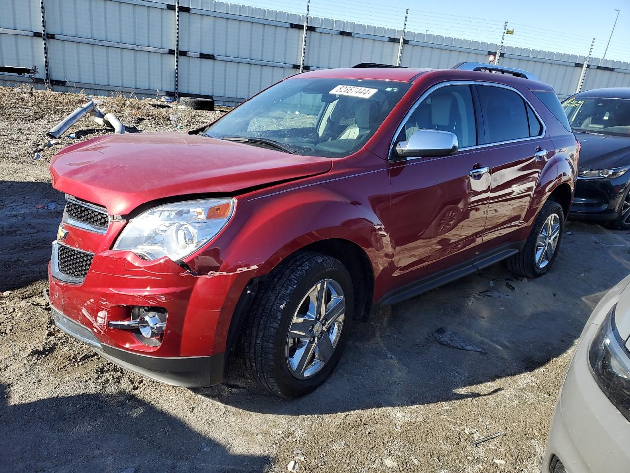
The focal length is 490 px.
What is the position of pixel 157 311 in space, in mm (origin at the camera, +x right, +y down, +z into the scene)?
(-720, 344, 2238)

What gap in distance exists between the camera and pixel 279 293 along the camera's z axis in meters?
2.43

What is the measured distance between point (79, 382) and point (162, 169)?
1.30m

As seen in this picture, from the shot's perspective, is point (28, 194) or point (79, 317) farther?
point (28, 194)

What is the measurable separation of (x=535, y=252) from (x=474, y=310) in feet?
3.63

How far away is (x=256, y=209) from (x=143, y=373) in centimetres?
96

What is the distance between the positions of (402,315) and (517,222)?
1362 millimetres

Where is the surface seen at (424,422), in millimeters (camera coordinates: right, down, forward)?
(599, 1014, 2674)

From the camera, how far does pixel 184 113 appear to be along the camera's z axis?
1077 cm

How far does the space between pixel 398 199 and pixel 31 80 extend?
12923mm

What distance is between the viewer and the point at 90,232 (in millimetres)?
2400

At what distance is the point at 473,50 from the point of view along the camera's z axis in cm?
1731

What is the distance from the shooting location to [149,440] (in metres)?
2.38

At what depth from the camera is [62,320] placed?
2.53 metres

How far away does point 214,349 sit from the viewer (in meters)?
2.31

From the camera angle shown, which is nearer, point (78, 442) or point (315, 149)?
point (78, 442)

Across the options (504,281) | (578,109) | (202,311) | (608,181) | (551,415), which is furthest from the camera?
(578,109)

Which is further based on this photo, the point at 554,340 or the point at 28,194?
the point at 28,194

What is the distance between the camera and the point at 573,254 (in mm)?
5762

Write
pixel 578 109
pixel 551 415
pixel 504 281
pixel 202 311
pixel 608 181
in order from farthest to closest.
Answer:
pixel 578 109 > pixel 608 181 > pixel 504 281 > pixel 551 415 > pixel 202 311

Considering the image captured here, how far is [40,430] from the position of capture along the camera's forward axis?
2365mm

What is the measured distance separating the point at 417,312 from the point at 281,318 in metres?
1.81

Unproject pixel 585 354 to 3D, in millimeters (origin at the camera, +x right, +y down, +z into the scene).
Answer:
(1089, 476, 1964)
